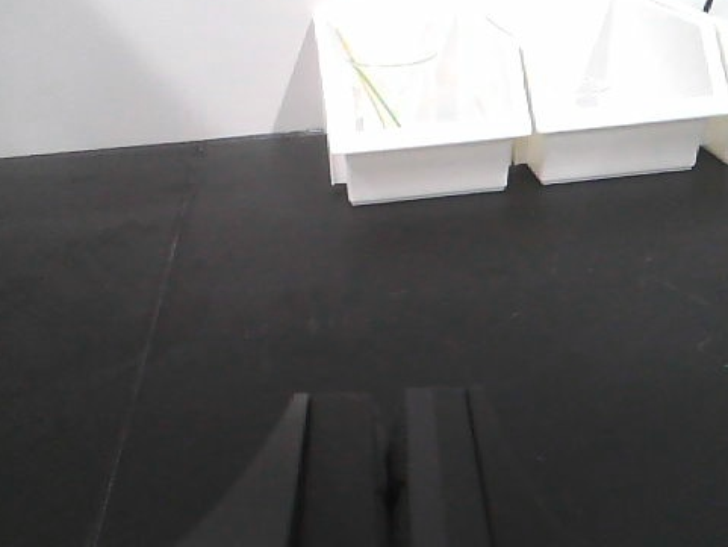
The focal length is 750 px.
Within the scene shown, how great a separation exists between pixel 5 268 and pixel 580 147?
449mm

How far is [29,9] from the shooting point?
28.01 inches

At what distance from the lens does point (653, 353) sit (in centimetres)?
40.6

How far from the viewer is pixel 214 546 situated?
7.9cm

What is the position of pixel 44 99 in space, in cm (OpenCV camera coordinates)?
(-31.9, -17.4, 75.3)

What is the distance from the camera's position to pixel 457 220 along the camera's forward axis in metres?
0.568

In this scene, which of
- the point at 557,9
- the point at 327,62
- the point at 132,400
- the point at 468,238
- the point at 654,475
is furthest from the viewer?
the point at 557,9

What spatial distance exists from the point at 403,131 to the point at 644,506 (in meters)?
0.334

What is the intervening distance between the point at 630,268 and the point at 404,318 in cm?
15.7

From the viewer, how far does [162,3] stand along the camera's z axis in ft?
2.363

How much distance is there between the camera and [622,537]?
11.92 inches

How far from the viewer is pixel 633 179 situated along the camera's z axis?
0.612m

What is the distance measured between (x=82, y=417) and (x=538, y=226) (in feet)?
1.100

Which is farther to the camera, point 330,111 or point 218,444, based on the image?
point 330,111

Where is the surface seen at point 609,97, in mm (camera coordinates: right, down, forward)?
(250, -179, 750)

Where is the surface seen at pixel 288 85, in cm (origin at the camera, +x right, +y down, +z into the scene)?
(-7.8, -19.4, 76.8)

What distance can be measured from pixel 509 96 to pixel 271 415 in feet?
1.071

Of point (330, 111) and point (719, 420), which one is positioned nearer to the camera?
point (719, 420)

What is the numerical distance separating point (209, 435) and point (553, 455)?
168mm

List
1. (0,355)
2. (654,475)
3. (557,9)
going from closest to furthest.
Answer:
(654,475)
(0,355)
(557,9)

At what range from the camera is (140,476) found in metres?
0.356

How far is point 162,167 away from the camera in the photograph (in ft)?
2.351

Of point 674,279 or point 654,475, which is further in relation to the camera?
point 674,279
